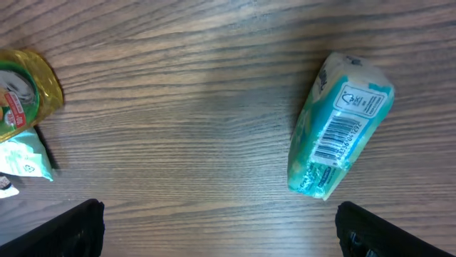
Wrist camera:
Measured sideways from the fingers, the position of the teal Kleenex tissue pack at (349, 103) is 2.1 in right.
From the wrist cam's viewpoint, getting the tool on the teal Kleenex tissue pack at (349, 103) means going up.
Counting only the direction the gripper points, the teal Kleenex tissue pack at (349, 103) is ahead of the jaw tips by 1.0 in.
